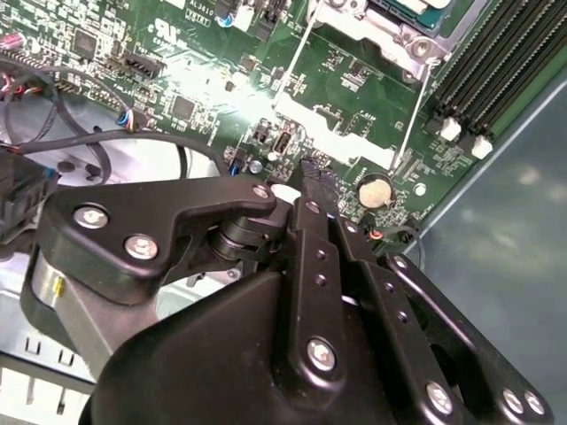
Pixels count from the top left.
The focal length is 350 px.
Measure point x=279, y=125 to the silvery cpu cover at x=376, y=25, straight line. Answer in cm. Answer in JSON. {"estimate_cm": 7.0}
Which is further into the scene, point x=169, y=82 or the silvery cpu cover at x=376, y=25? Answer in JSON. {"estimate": "point x=169, y=82"}
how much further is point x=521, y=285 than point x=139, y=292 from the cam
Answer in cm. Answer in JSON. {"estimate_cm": 11.1}
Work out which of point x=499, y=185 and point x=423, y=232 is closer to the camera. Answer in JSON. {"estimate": "point x=499, y=185"}
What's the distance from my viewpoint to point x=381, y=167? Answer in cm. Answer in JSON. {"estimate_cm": 20.9}
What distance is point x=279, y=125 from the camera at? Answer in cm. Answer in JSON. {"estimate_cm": 20.0}
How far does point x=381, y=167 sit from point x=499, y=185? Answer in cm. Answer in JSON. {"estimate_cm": 6.2}
